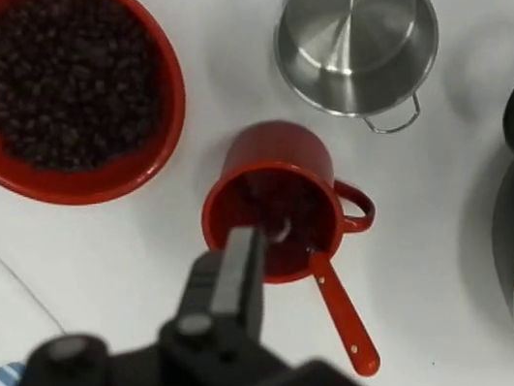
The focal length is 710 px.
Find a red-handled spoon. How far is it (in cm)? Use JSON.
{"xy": [351, 331], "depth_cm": 41.8}
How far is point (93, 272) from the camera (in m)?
0.570
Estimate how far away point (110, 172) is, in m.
0.487
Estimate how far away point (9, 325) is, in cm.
58.0
